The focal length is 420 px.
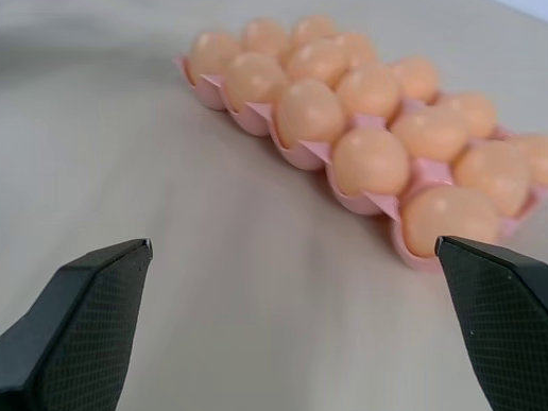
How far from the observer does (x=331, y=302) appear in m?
0.199

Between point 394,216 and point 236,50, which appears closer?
point 394,216

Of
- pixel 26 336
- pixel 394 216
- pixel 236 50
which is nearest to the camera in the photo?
pixel 26 336

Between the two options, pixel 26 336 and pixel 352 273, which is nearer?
pixel 26 336

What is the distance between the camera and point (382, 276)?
0.215 m

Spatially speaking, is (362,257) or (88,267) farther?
(362,257)

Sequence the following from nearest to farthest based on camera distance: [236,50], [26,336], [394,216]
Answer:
[26,336]
[394,216]
[236,50]

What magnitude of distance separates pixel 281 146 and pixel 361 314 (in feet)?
0.326

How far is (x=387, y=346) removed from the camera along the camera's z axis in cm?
18.3

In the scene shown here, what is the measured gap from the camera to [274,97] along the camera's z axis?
0.803 ft

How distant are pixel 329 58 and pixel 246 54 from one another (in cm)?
5.1

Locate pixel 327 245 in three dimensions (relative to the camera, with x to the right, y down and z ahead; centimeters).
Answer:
(2.9, 2.2, 22.4)

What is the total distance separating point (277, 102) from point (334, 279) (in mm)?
104

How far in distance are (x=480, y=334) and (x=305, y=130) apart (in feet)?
0.508

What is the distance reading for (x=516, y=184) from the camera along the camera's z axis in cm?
20.6

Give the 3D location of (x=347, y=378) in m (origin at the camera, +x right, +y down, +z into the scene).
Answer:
(0.030, 0.071, 0.169)

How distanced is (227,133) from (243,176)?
1.59 inches

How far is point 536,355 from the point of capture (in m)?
0.065

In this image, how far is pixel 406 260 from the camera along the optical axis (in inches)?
8.07

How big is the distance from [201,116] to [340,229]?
124mm

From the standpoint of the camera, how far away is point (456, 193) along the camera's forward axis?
187 mm

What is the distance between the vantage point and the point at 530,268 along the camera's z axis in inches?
2.91

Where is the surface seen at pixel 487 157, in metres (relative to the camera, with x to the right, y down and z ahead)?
(0.108, -0.024, 0.211)
